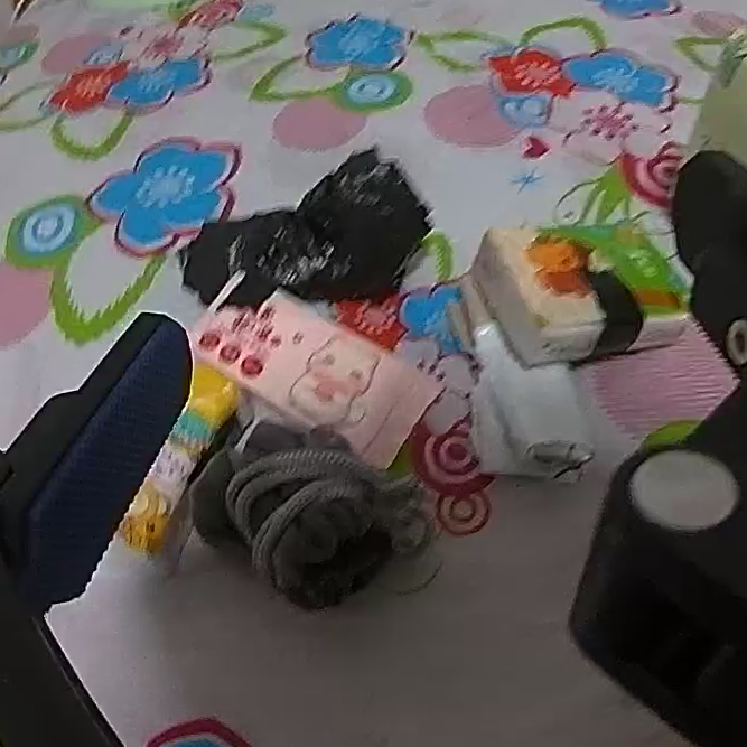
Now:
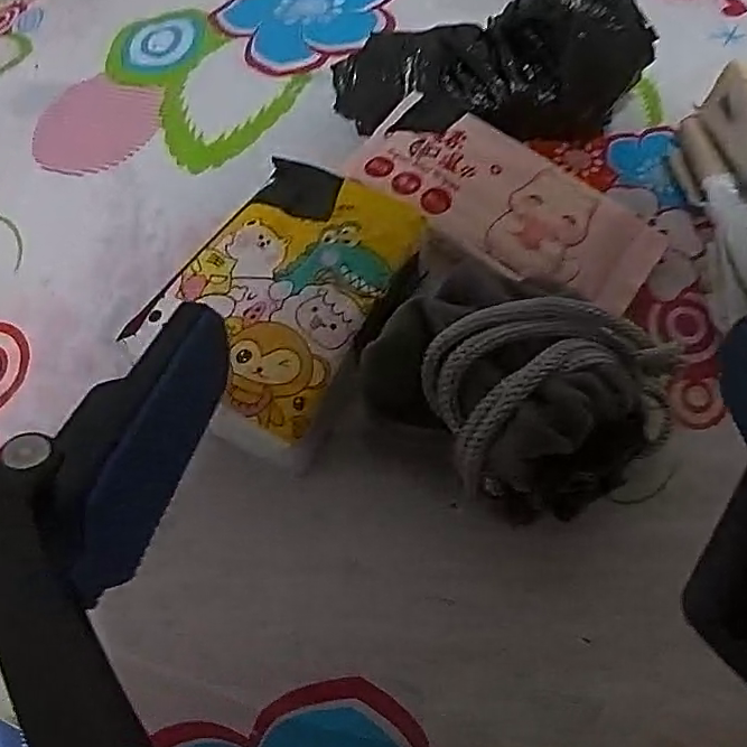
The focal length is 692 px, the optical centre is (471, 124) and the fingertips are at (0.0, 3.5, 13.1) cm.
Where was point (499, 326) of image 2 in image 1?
[270, 472]
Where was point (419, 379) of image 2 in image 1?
[227, 510]
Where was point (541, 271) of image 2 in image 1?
[333, 418]
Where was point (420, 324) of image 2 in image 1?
[228, 469]
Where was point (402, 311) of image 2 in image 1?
[215, 461]
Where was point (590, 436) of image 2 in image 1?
[338, 549]
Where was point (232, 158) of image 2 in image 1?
[106, 333]
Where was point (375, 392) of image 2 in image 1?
[200, 519]
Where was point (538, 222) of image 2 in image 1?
[330, 378]
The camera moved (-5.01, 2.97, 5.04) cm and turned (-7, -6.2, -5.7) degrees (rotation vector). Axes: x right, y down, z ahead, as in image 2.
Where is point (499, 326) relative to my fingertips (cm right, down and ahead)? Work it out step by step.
Match in image 1: (270, 472)
Lens distortion: too large to triangulate
Estimated depth ≈ 13.4 cm
Right of the camera = (x − centre x) × depth ÷ focal length = (499 − 471) × 13.4 ÷ 692 = 0.5 cm
Down from the camera = (y − centre y) × depth ÷ focal length = (326 − 124) × 13.4 ÷ 692 = 3.9 cm
Offset = (right, down, depth) − fingertips = (0.5, 3.9, 13.4) − (0.0, 3.5, 13.1) = (0.5, 0.4, 0.3) cm
Would the fingertips close on that exact spot? yes
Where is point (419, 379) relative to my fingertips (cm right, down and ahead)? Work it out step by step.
Match in image 1: (227, 510)
Lens distortion: too large to triangulate
Estimated depth ≈ 13.7 cm
Right of the camera ≈ -1.1 cm
Down from the camera ≈ 5.3 cm
Offset = (right, down, depth) − fingertips = (-1.1, 5.3, 13.7) − (0.0, 3.5, 13.1) = (-1.1, 1.8, 0.6) cm
Would the fingertips close on that exact spot? no
